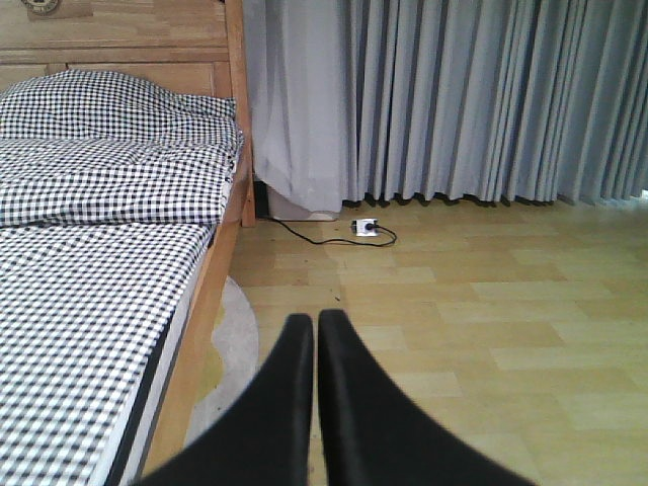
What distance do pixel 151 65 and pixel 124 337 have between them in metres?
1.47

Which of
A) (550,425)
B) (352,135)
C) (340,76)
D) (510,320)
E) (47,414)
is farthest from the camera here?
(352,135)

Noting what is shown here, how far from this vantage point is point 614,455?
121.4cm

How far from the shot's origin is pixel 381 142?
2.40m

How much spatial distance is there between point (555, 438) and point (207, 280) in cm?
94.7

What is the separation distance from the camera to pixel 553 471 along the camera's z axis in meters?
1.18

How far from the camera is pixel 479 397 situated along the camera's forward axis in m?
1.38

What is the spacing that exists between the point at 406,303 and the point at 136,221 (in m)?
0.99

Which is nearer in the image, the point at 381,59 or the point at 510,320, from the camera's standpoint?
the point at 510,320

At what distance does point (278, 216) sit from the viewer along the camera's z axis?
238.0 centimetres

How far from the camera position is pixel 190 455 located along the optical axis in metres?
0.07

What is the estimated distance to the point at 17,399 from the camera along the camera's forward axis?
2.350 feet

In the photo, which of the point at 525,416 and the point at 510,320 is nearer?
the point at 525,416

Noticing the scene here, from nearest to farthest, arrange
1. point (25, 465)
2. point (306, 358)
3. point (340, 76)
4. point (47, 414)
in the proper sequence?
point (306, 358), point (25, 465), point (47, 414), point (340, 76)

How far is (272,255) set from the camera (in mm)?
2094

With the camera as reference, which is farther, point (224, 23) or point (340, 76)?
point (340, 76)

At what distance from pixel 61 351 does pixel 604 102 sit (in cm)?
245.5

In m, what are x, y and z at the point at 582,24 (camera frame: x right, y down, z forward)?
(1.169, -0.856, 2.196)

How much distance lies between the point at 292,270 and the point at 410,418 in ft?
6.29

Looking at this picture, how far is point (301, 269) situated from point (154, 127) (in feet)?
2.54

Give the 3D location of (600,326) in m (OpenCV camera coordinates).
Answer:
(0.946, 0.345, 1.666)

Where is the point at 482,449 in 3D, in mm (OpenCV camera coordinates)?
(410, 552, 1228)

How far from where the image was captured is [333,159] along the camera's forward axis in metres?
2.26
